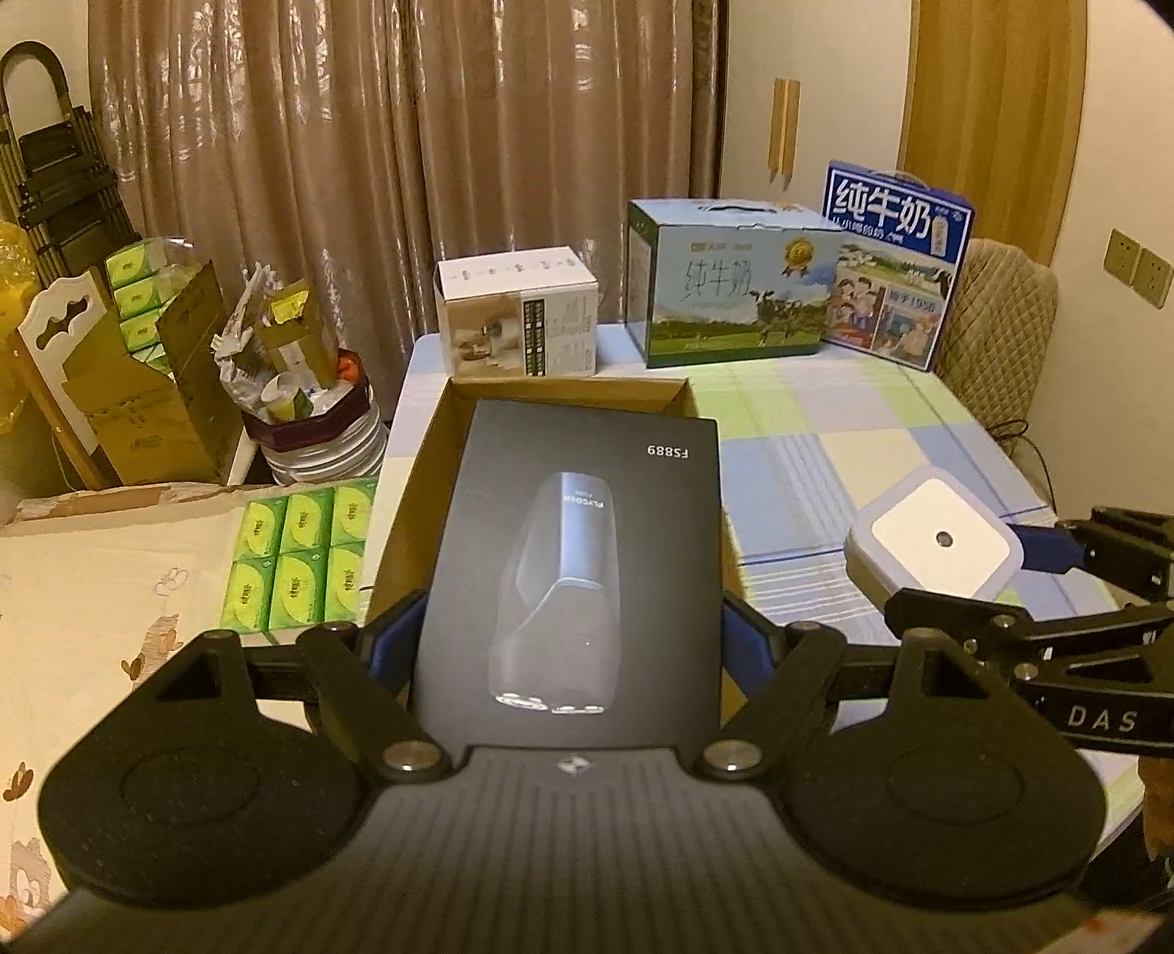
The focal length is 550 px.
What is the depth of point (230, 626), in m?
0.605
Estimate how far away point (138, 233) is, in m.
1.233
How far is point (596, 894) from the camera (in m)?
0.039
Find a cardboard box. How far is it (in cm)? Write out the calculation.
Pixel: (515, 312)
Opposite edges: (438, 315), (596, 310)
Size in pixels = sqrt((596 - 438)**2 + (315 - 310)**2) = 158 px
Actual size ~ 18.7 cm
Distance = focal length * actual size / size in pixels = 550 * 18.7 / 158 = 65.1 cm
